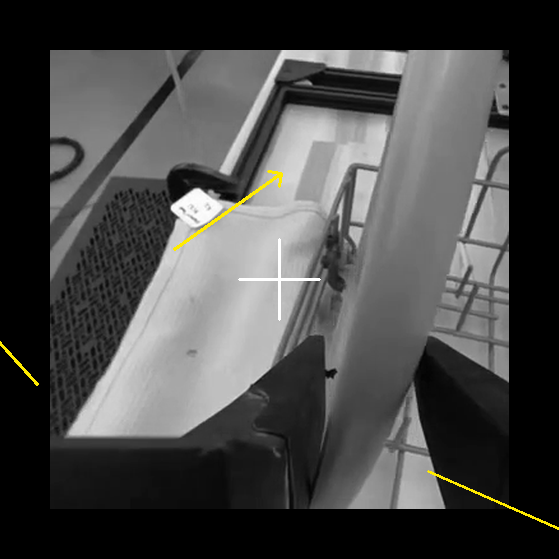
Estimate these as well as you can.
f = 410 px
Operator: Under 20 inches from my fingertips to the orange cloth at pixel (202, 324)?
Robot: Yes
